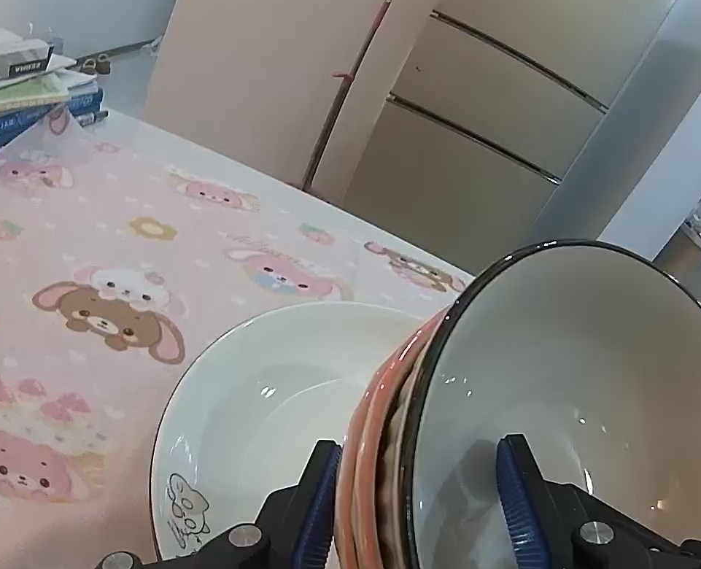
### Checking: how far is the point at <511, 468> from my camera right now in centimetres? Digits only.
9.3

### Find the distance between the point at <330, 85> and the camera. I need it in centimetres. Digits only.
143.2

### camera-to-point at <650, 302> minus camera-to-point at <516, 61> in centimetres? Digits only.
-84.5

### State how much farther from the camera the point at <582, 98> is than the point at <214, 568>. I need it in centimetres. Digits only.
91.9

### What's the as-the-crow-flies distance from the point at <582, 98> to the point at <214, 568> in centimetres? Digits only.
123.1

